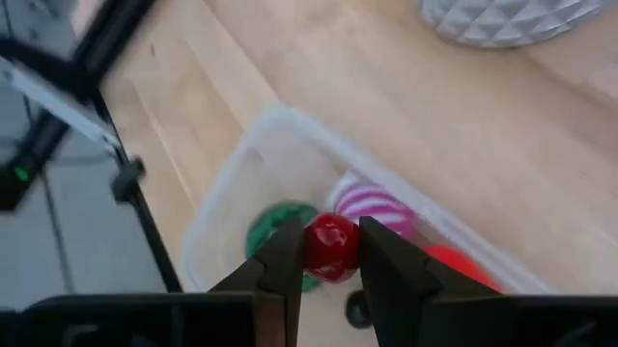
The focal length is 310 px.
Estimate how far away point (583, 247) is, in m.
0.164
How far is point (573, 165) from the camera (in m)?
0.170
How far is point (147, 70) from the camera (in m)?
0.405
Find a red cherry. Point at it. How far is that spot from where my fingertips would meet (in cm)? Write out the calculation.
Where the fingertips would meet: at (338, 229), depth ≈ 10.9 cm
Red cherry: at (331, 234), depth ≈ 10.0 cm
Forward = object depth - fingertip depth = 10.0 - 10.9 = -0.9 cm
Right of the fingertips ≈ -0.3 cm
Down from the fingertips ≈ 0.0 cm
Total distance = sqrt(forward^2 + right^2 + down^2) = sqrt((-0.9)^2 + (-0.3)^2 + 0.0^2) = 0.9 cm
